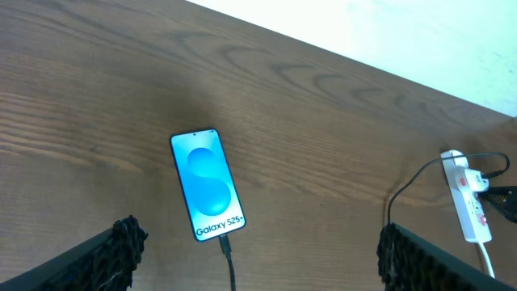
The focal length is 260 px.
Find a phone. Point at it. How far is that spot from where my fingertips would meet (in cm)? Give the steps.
Where the fingertips would meet: pixel (258, 238), depth ≈ 9.5 cm
Phone: pixel (212, 202), depth ≈ 36.8 cm
Ahead = object depth - fingertip depth = 36.8 - 9.5 = 27.3 cm
Right of the fingertips ≈ -6.6 cm
Down from the fingertips ≈ 4.6 cm
Total distance = sqrt(ahead^2 + right^2 + down^2) = sqrt(27.3^2 + (-6.6)^2 + 4.6^2) = 28.5 cm
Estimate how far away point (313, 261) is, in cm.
40.4
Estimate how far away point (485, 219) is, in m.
0.566
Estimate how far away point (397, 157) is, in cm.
57.1
